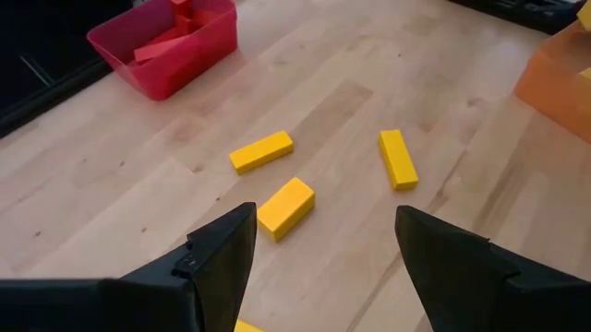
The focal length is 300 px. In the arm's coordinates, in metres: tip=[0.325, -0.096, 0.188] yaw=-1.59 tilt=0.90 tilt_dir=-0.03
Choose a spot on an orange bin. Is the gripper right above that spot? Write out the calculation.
Orange bin: pixel (552, 88)
Spot straight below the gripper: (309, 301)
Offset right in the image ≈ 0.305 m
Offset up in the image ≈ 0.236 m
Image right, in the arm's axes = (cos(yaw), sin(yaw)) = (cos(-1.59), sin(-1.59)) = (-0.019, -1.000)
Image up, in the arm's axes = (-sin(yaw), cos(yaw)) = (1.000, -0.019)
Move = offset right · image right + offset up · image up = 0.305 · (-0.019, -1.000) + 0.236 · (1.000, -0.019) = (0.230, -0.309) m
Target = tip + move = (0.325, -0.096) + (0.230, -0.309) = (0.555, -0.405) m
Length of the move = √(0.230² + (-0.309)²) = 0.385 m
Lined up (within 0.02 m)? 0.385 ≥ 0.02, so no
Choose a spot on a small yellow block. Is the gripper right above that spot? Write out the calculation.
Small yellow block: pixel (265, 150)
Spot straight below the gripper: (309, 301)
Offset right in the image ≈ -0.049 m
Offset up in the image ≈ 0.165 m
Image right, in the arm's axes = (cos(yaw), sin(yaw)) = (cos(-1.59), sin(-1.59)) = (-0.019, -1.000)
Image up, in the arm's axes = (-sin(yaw), cos(yaw)) = (1.000, -0.019)
Move = offset right · image right + offset up · image up = -0.049 · (-0.019, -1.000) + 0.165 · (1.000, -0.019) = (0.166, 0.046) m
Target = tip + move = (0.325, -0.096) + (0.166, 0.046) = (0.491, -0.050) m
Length of the move = √(0.166² + 0.046²) = 0.172 m
Lined up (within 0.02 m)? 0.172 ≥ 0.02, so no
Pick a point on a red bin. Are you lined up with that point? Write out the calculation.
Red bin: pixel (159, 77)
Spot straight below the gripper: (309, 301)
Offset right in the image ≈ -0.196 m
Offset up in the image ≈ 0.275 m
Image right, in the arm's axes = (cos(yaw), sin(yaw)) = (cos(-1.59), sin(-1.59)) = (-0.019, -1.000)
Image up, in the arm's axes = (-sin(yaw), cos(yaw)) = (1.000, -0.019)
Move = offset right · image right + offset up · image up = -0.196 · (-0.019, -1.000) + 0.275 · (1.000, -0.019) = (0.279, 0.191) m
Target = tip + move = (0.325, -0.096) + (0.279, 0.191) = (0.604, 0.095) m
Length of the move = √(0.279² + 0.191²) = 0.338 m
Lined up (within 0.02 m)? 0.338 ≥ 0.02, so no
